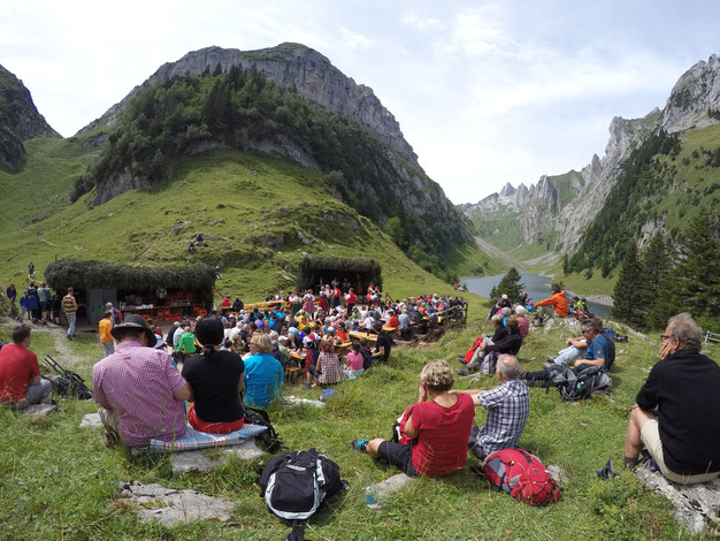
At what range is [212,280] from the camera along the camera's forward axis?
25476mm

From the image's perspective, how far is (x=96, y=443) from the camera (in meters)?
4.71

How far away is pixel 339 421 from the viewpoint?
6546mm

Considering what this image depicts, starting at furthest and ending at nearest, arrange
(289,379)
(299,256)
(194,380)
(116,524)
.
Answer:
1. (299,256)
2. (289,379)
3. (194,380)
4. (116,524)

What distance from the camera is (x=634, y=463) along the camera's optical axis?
4.54 m

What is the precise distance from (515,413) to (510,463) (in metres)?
0.78

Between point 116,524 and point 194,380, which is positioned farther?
point 194,380

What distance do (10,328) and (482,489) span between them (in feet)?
63.7

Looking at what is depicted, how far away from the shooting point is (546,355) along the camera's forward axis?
1158 cm

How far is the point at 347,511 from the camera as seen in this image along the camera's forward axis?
3827 millimetres

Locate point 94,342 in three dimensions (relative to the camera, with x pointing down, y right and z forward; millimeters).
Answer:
(3252, -11948, 17450)

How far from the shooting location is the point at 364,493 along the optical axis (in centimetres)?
414

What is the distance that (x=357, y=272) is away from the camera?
37.4 m

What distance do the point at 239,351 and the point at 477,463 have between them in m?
9.75

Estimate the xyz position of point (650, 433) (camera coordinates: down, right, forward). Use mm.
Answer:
(1766, 3144, 4197)

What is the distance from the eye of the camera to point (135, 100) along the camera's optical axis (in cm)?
7761

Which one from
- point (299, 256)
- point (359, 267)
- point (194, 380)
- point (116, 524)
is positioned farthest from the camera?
point (299, 256)

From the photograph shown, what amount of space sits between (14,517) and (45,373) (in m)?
7.78

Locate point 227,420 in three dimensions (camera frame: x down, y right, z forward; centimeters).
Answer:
(192, -169, 492)

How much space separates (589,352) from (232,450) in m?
8.08

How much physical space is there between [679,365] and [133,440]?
5.86m

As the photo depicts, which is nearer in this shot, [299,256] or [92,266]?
[92,266]

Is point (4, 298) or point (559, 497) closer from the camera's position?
point (559, 497)
